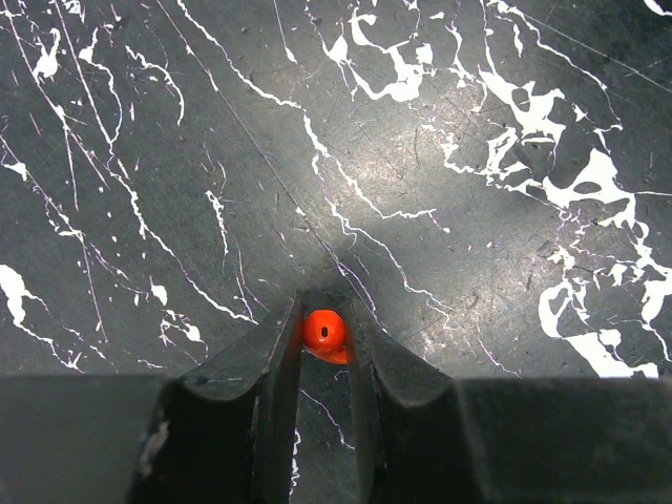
**Is the spot at pixel (599, 37) in excess of 300 millimeters from the lens?**
no

**How far away from the viewer does the spot at pixel (617, 322) sit? I need it in mm. Roughly is fine. Answer in a sentence.**
Its depth is about 160 millimeters.

**Can you estimate how far the spot at pixel (599, 37) is from the spot at pixel (315, 404)? I need it in mm. Roughly is fine. Answer in a sentence.**
They're about 183 millimeters apart.

**i need the depth for the spot at pixel (626, 294)
I need it in mm. Roughly is fine. Answer in a sentence.**
The depth is 159 millimeters.

